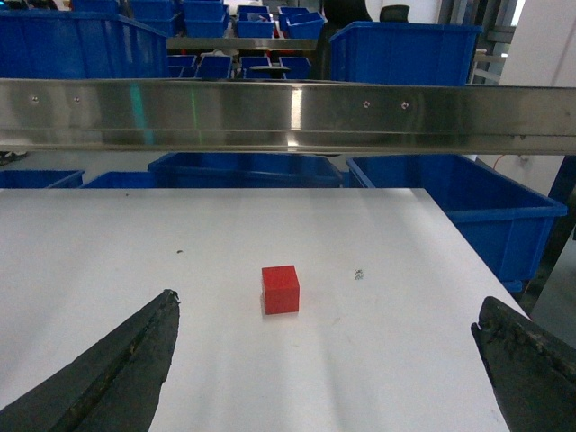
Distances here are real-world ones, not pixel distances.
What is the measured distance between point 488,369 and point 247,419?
0.23 m

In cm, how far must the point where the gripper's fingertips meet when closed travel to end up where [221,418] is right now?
22.7

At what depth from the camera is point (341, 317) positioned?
370 mm

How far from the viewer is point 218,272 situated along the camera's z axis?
42.8cm

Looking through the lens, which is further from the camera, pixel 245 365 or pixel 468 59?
pixel 468 59

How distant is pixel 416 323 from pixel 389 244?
146 mm

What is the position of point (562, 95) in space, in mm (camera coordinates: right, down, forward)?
(391, -189, 529)

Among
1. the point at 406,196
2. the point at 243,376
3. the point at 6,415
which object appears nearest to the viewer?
the point at 6,415

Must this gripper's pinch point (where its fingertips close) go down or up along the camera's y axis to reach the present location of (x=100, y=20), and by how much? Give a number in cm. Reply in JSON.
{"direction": "up", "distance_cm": 52.9}

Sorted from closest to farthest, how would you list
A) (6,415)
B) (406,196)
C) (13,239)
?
(6,415)
(13,239)
(406,196)

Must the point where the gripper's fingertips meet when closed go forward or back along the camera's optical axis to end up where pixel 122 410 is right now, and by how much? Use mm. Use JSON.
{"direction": "back", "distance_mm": 27}

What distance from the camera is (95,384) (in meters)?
0.07

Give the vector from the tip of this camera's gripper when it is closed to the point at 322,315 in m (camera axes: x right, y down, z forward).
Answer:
(0.018, 0.072, 0.271)

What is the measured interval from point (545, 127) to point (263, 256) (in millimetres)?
473

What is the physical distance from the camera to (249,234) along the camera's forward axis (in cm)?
50.4

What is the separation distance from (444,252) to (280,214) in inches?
9.42

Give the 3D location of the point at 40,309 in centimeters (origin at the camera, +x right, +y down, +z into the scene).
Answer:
(-26.8, 8.9, 37.4)

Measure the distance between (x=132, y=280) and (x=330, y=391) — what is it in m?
0.26

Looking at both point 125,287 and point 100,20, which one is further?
point 100,20

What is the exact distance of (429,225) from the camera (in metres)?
0.54

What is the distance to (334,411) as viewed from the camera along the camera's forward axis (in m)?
0.28

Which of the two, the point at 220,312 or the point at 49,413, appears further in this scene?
the point at 220,312

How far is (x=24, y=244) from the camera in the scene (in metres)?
0.47

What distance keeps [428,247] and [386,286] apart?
0.11 metres

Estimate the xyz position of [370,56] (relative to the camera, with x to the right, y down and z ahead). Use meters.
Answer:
(0.199, -0.450, 0.964)

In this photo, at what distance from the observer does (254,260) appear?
451 millimetres

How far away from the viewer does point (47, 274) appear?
420 millimetres
